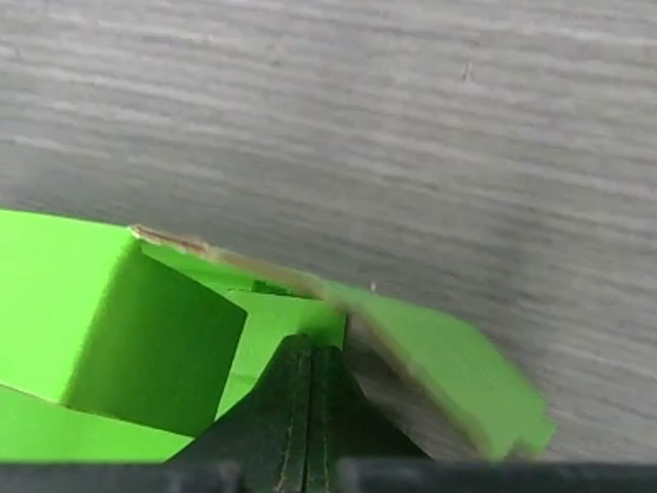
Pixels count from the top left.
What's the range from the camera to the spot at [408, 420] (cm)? 14.5 cm
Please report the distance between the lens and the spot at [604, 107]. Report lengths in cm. 13.5 cm
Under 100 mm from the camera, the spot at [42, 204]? nope
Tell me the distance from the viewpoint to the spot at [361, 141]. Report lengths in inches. 6.1 in
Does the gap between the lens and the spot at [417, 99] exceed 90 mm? yep
